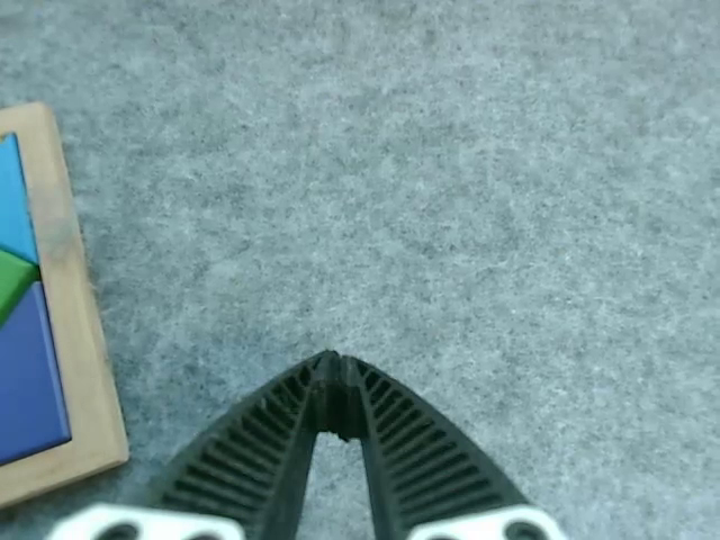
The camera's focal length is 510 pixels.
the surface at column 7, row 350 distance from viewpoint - 5.5 inches
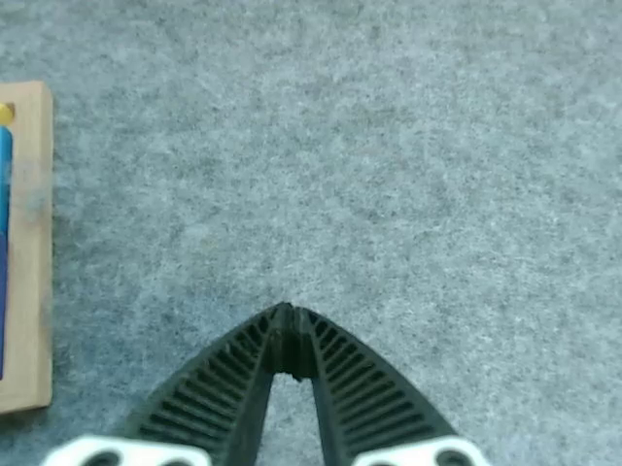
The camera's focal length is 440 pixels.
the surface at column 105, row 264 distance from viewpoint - 6.1 inches
